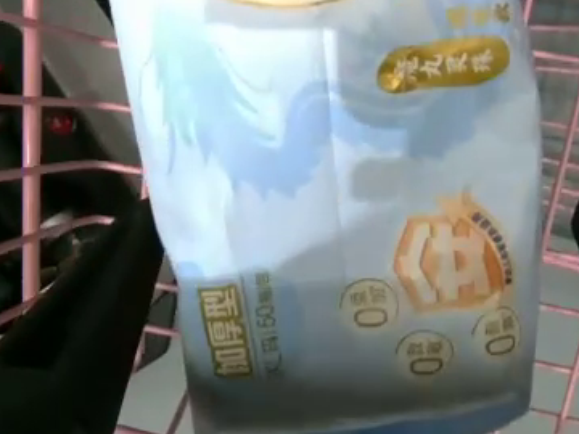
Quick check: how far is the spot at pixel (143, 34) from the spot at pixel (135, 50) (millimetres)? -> The distance is about 4 millimetres.
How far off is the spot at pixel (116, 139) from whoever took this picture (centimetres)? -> Roughly 67.7 centimetres from the viewpoint.
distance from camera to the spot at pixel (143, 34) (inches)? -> The spot at pixel (143, 34) sits about 4.0 inches away.
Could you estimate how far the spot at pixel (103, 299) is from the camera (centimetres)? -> The camera is 10.4 centimetres from the spot at pixel (103, 299).
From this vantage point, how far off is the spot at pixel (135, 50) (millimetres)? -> About 104 millimetres from the camera.
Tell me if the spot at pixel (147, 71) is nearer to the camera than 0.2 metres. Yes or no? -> Yes
